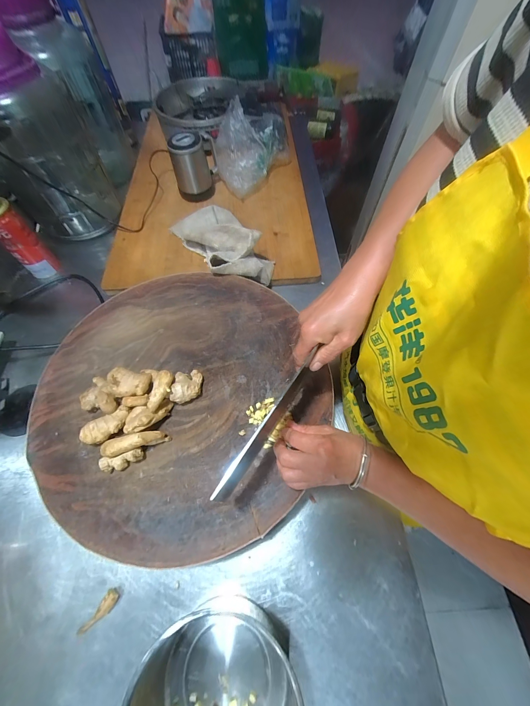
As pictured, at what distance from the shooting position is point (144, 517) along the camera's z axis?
34.3cm

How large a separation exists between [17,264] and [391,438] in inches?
32.50

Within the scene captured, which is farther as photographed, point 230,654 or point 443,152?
point 230,654

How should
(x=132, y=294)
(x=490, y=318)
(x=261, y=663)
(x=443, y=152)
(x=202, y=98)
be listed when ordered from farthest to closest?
(x=202, y=98), (x=132, y=294), (x=261, y=663), (x=443, y=152), (x=490, y=318)

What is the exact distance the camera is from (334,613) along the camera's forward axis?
0.354 metres

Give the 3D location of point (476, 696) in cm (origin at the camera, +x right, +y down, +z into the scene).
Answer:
(68.4, 111.2, 85.5)

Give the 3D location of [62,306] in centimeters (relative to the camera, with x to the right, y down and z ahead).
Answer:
(-46.4, -10.6, 60.3)

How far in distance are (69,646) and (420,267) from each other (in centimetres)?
61.0

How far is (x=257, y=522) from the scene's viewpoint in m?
0.336

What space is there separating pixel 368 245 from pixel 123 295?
1.440ft

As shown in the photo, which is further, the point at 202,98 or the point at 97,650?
the point at 202,98

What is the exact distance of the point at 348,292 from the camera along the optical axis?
29.5 centimetres

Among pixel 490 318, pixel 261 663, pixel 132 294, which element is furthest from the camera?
pixel 132 294

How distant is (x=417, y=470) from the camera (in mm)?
253

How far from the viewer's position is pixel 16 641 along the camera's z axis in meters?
0.352

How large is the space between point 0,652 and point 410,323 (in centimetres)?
64.6

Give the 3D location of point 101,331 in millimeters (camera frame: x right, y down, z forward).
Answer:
(-292, -39, 473)

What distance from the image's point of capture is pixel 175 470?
37.1 centimetres

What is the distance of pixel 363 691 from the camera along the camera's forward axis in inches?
12.59

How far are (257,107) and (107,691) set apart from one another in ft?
4.040

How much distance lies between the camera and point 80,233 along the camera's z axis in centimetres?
66.3

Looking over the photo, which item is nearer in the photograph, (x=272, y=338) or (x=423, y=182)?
(x=423, y=182)

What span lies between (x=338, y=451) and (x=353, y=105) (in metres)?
2.154
